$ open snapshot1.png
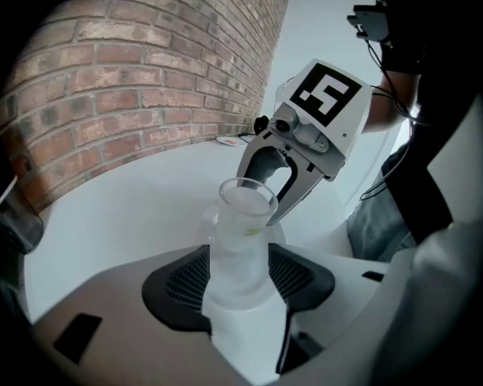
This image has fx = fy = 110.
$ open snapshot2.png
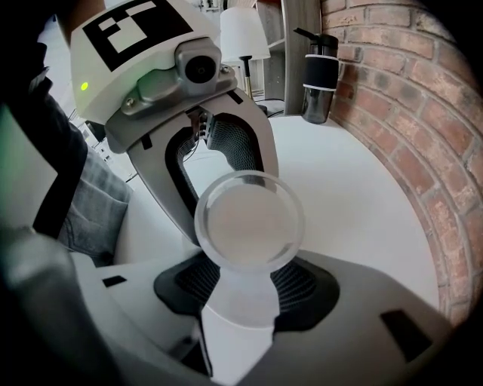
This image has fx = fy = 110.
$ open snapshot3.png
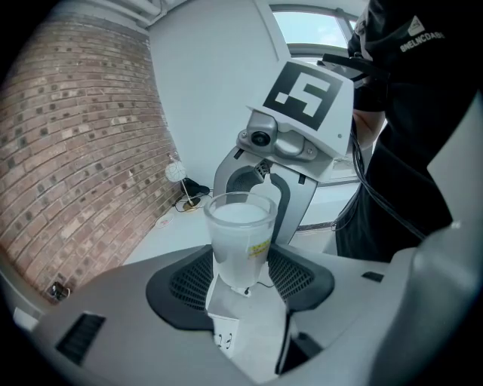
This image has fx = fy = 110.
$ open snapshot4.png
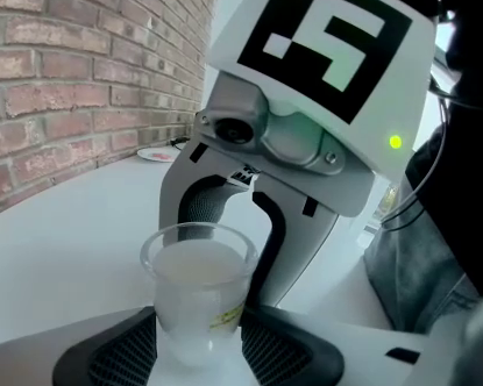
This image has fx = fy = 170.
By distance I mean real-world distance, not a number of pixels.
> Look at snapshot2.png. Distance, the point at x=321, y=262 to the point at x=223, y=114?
About 18.1 centimetres
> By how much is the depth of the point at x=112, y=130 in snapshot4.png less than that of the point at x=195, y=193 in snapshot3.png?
59.0 centimetres
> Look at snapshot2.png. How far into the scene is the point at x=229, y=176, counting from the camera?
About 6.1 centimetres
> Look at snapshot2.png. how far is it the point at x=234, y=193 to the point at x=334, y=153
About 26.5 centimetres
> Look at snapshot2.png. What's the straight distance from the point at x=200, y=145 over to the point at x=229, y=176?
About 26.6 centimetres
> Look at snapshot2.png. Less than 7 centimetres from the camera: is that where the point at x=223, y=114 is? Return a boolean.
False
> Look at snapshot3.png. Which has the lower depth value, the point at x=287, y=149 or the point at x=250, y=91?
The point at x=287, y=149
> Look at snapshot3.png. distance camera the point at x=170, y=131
About 93.1 centimetres
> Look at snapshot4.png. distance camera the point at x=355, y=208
About 11.0 centimetres
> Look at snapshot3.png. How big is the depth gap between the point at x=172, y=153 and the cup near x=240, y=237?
About 89.2 centimetres
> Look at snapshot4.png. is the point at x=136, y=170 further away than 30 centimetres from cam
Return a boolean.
True
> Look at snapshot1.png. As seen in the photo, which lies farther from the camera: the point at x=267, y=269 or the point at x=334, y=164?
The point at x=267, y=269
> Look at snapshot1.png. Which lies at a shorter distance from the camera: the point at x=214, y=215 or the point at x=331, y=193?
The point at x=214, y=215
